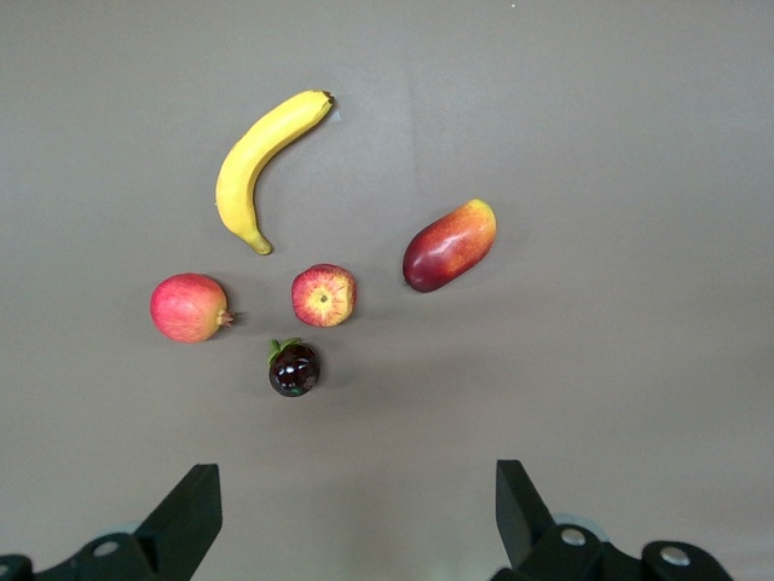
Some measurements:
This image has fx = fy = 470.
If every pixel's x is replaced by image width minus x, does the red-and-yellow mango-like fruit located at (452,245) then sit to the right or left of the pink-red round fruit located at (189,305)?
Left

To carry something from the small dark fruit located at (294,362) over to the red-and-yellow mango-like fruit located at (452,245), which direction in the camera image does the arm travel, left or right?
Right

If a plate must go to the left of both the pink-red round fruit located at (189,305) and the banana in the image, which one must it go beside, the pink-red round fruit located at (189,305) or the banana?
The pink-red round fruit

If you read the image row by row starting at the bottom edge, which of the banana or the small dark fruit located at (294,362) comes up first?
The small dark fruit

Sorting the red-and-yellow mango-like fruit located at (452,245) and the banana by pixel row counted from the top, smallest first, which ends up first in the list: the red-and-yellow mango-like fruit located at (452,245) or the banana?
The banana

